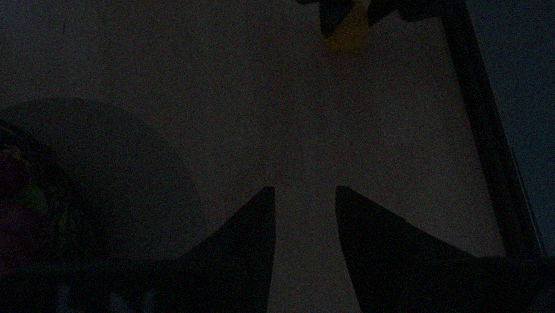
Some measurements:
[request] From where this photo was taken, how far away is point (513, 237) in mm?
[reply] 288
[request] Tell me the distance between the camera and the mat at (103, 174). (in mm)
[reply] 321
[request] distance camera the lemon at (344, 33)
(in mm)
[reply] 309
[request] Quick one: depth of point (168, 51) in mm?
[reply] 354
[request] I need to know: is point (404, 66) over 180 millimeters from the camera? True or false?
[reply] True.
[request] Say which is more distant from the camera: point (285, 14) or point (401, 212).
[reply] point (285, 14)
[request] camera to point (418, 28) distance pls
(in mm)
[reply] 347
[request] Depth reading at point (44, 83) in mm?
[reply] 350
